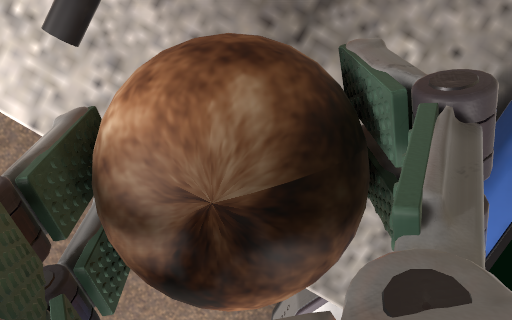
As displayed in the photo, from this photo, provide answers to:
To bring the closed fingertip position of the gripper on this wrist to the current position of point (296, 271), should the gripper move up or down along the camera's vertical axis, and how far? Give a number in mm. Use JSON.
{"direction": "down", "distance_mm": 28}

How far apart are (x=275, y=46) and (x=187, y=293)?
67 mm

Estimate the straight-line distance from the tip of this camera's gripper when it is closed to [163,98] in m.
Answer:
0.045

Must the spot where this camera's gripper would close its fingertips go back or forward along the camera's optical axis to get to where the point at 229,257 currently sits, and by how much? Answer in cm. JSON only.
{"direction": "back", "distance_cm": 4.3}

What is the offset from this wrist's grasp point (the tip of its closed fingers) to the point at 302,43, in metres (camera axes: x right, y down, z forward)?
(0.034, -0.065, 0.088)

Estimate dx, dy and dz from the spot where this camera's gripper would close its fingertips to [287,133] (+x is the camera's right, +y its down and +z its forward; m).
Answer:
(0.015, -0.005, -0.043)

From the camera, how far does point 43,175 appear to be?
0.317 ft

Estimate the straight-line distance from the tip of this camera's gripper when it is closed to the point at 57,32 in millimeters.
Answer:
100

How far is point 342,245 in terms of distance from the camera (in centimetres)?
10.2

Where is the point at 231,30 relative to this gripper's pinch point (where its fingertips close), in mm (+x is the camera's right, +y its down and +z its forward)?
(-6, -72, 89)

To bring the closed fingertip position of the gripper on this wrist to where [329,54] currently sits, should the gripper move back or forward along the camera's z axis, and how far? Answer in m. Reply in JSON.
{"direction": "forward", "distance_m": 0.088}

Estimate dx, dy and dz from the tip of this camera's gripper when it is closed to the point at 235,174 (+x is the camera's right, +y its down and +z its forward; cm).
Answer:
(0.3, 0.4, -4.7)

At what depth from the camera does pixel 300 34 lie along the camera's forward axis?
21.7 centimetres

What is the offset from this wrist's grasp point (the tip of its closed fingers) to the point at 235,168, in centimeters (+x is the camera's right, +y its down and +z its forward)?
(0.3, 0.3, -4.7)

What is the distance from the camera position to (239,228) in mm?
84

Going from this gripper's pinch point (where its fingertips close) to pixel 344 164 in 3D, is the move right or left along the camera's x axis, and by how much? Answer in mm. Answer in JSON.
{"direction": "right", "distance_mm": 29}

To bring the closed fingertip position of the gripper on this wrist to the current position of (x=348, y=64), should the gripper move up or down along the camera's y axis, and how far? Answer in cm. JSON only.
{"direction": "up", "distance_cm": 2.7}

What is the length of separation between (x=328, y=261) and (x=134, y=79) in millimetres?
69

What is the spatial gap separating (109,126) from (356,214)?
67 mm

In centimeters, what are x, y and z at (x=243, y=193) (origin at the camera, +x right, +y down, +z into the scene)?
(-0.3, 0.7, 8.2)
